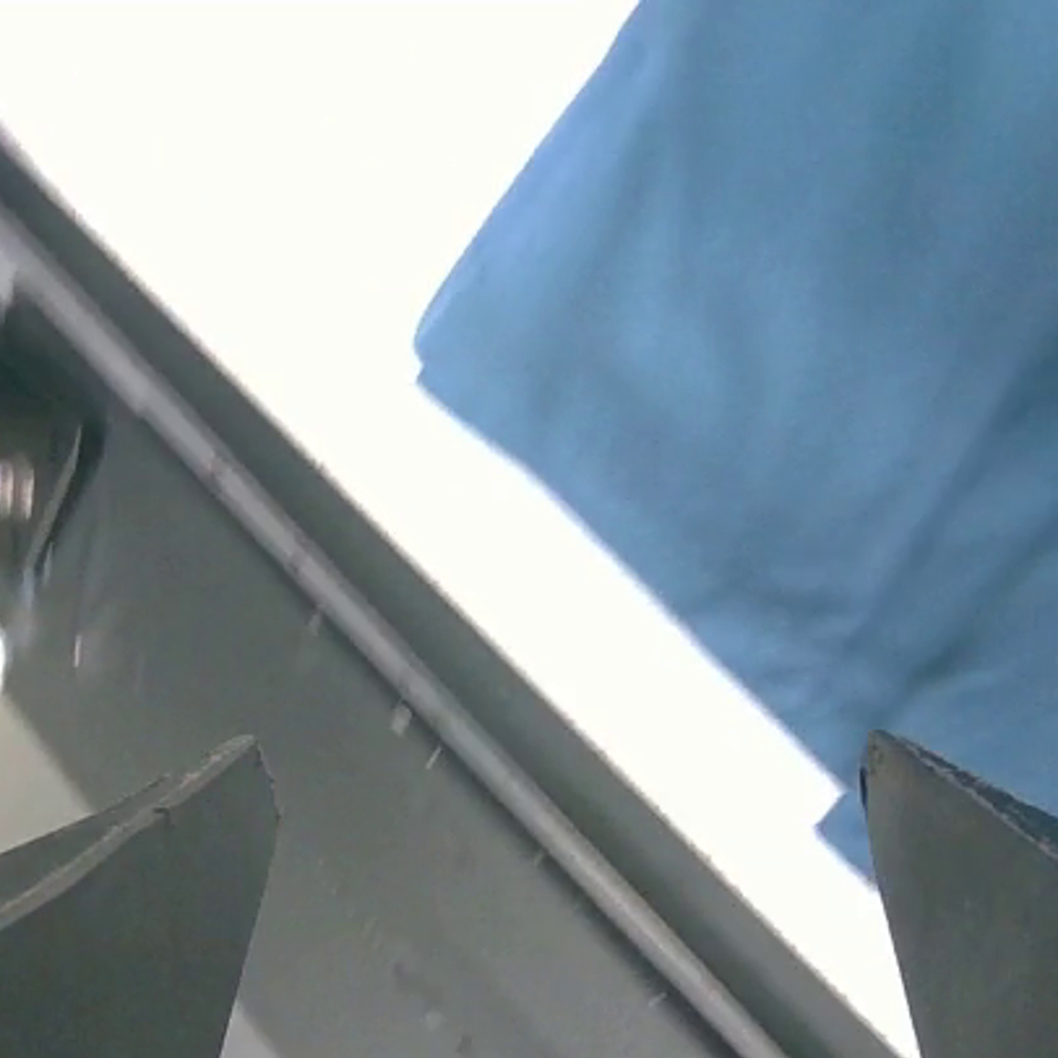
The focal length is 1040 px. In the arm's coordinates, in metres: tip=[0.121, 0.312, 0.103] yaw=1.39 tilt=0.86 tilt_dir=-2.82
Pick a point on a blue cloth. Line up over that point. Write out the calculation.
Blue cloth: at (960, 340)
Where the gripper would land: (760, 650)
Offset right in the image ≈ 0.038 m
Offset up in the image ≈ 0.062 m
Image right, in the arm's axes = (cos(yaw), sin(yaw)) = (cos(1.39), sin(1.39)) = (0.180, 0.984)
Image up, in the arm's axes = (-sin(yaw), cos(yaw)) = (-0.984, 0.180)
Move = offset right × image right + offset up × image up = 0.038 × (0.180, 0.984) + 0.062 × (-0.984, 0.180) = (-0.054, 0.049) m
Goal = tip + move = (0.121, 0.312) + (-0.054, 0.049) = (0.067, 0.361) m
Length of the move = √((-0.054)² + 0.049²) = 0.073 m
Lined up already (within 0.02 m)? 0.073 ≥ 0.02, so no
